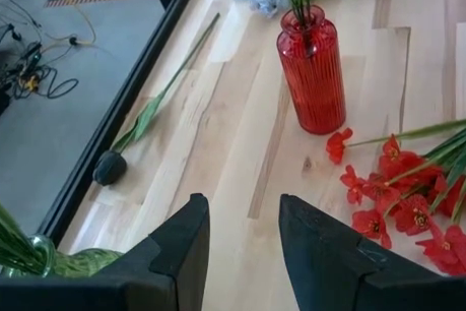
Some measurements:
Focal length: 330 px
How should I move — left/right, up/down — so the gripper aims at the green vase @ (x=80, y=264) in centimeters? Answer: left 11.8 / down 12.0
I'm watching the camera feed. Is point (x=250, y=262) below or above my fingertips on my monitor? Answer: Below
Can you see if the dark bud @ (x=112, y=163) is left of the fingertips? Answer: Yes
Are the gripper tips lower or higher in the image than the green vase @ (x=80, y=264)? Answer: Higher
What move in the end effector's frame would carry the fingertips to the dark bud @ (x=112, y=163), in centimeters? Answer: left 14.0 / down 10.0 / forward 28.3
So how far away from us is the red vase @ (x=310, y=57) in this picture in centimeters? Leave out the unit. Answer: 26.9
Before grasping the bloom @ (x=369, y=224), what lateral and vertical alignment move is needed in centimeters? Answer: right 10.6 / down 8.2
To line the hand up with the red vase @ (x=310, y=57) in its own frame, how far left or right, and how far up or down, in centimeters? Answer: right 6.7 / up 3.5
